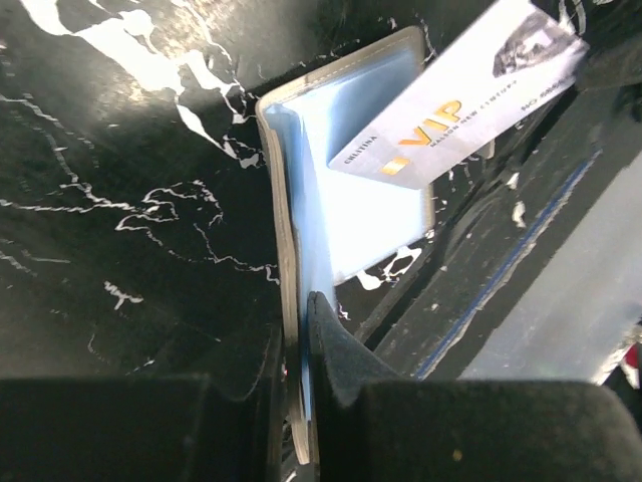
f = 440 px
Estimate the camera's range to the spot at (258,368). Answer in a sentence.
Answer: Along the camera's viewing axis, the spot at (258,368) is 79 mm out.
What is the depth value of the spot at (513,162)? Answer in a sentence.
Answer: The spot at (513,162) is at a depth of 279 mm.
For this image, determine the depth of the spot at (370,100). Answer in a sentence.
Answer: The distance between the lens and the spot at (370,100) is 179 mm.
Give an estimate of the distance between the spot at (95,277) and the spot at (370,100). Answer in a sentence.
Answer: The vector from the spot at (95,277) to the spot at (370,100) has a length of 125 mm.
Need depth of the spot at (135,192) from the camera. Answer in a sentence.
Answer: The spot at (135,192) has a depth from the camera of 145 mm.
What is the distance between the camera and the spot at (228,78)? Answer in a sentence.
Answer: From the lens, the spot at (228,78) is about 148 mm away.
